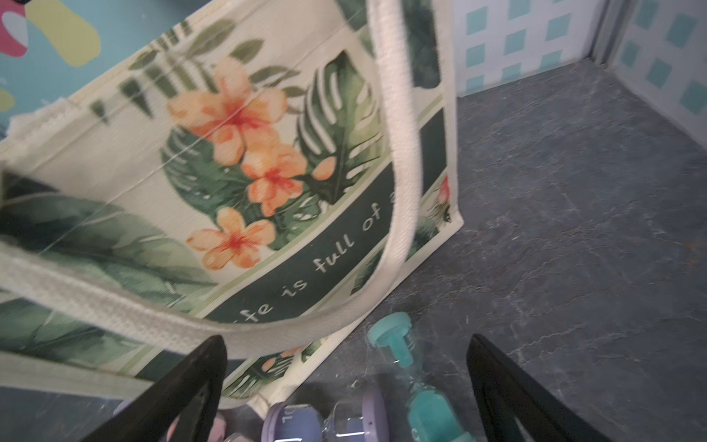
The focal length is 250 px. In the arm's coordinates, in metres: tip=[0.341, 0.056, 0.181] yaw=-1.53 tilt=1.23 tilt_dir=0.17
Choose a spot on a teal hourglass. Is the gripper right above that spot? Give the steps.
Teal hourglass: pixel (408, 375)
Spot straight below the gripper: (418, 413)
Error right in the image ≈ -0.004 m
Error up in the image ≈ 0.027 m
Image right, in the arm's axes = (cos(yaw), sin(yaw)) = (cos(-1.53), sin(-1.53)) = (0.041, -0.999)
Image up, in the arm's axes = (-sin(yaw), cos(yaw)) = (0.999, 0.041)
Move = error right × image right + error up × image up = -0.004 × (0.041, -0.999) + 0.027 × (0.999, 0.041) = (0.027, 0.005) m
Goal = tip + move = (0.341, 0.056) + (0.027, 0.005) = (0.368, 0.061) m
Length of the move = √(0.027² + 0.005²) = 0.027 m
Lined up (within 0.02 m)? 0.027 ≥ 0.02, so no
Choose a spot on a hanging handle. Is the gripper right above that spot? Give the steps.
Hanging handle: pixel (397, 152)
Spot straight below the gripper: (418, 413)
Error right in the image ≈ 0.034 m, ignoring height (the point only appears left of the landing spot because of the viewpoint)
Error up in the image ≈ 0.094 m
Image right, in the arm's axes = (cos(yaw), sin(yaw)) = (cos(-1.53), sin(-1.53)) = (0.041, -0.999)
Image up, in the arm's axes = (-sin(yaw), cos(yaw)) = (0.999, 0.041)
Move = error right × image right + error up × image up = 0.034 × (0.041, -0.999) + 0.094 × (0.999, 0.041) = (0.095, -0.030) m
Goal = tip + move = (0.341, 0.056) + (0.095, -0.030) = (0.436, 0.026) m
Length of the move = √(0.095² + (-0.030)²) = 0.100 m
Lined up (within 0.02 m)? 0.100 ≥ 0.02, so no
